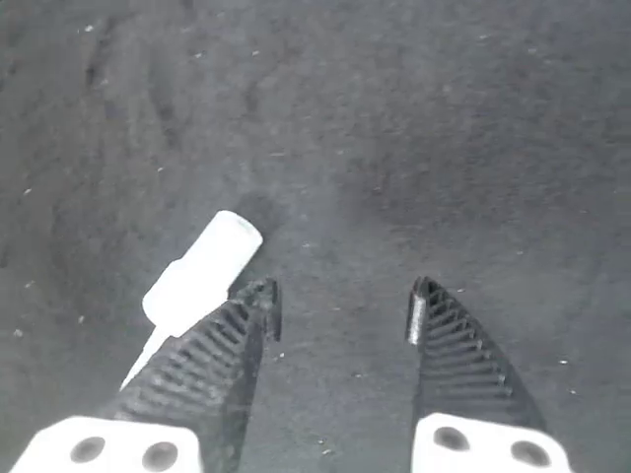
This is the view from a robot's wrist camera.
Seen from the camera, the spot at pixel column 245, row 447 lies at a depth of 183 millimetres.
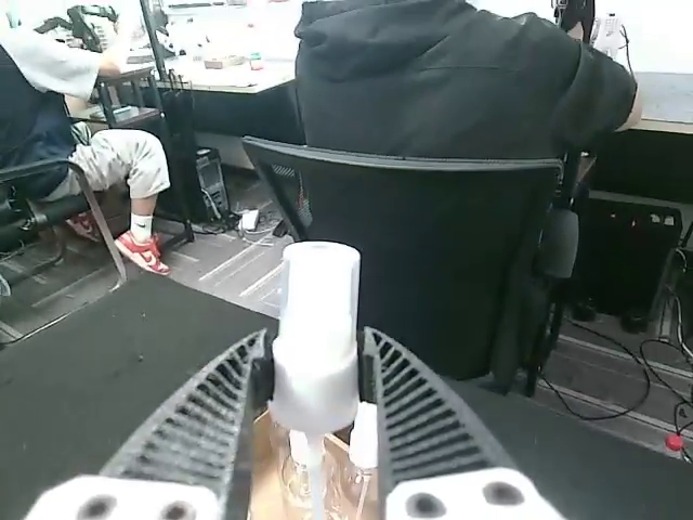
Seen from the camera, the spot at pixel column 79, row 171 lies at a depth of 1633 millimetres.
